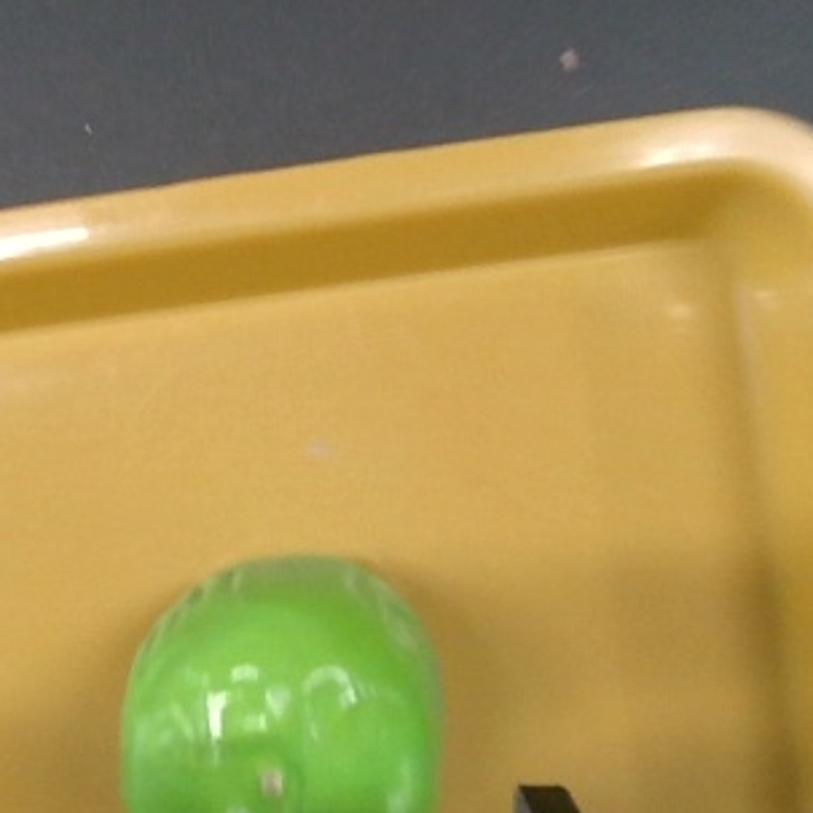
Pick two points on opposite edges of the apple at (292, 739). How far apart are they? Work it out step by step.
Actual size: about 6.5 cm
Opposite edges: (122, 739), (441, 739)
Size in the image = 441 - 122 = 319 px
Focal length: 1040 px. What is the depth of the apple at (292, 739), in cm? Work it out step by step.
Distance = focal length * actual size / size in the image = 1040 * 6.5 / 319 = 21.2 cm
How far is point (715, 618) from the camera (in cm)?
25.9
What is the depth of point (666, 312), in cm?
25.8
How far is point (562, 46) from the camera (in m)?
0.26
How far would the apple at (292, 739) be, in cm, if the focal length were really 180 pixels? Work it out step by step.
Distance = focal length * actual size / size in the image = 180 * 6.5 / 319 = 3.7 cm
